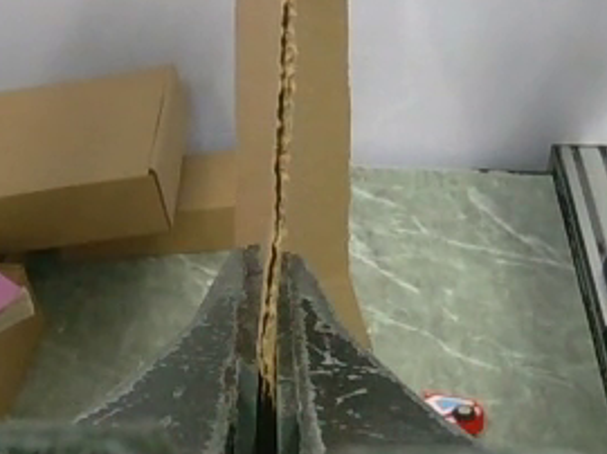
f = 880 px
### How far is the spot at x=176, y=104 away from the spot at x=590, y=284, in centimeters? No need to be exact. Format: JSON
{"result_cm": 40}

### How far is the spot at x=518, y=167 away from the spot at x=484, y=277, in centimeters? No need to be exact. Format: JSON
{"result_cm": 23}

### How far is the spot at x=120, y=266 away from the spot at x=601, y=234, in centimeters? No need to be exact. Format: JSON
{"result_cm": 44}

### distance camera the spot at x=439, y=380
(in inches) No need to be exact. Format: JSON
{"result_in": 27}

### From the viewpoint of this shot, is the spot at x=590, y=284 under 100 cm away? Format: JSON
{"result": true}

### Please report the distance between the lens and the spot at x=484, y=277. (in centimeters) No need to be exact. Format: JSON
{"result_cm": 78}

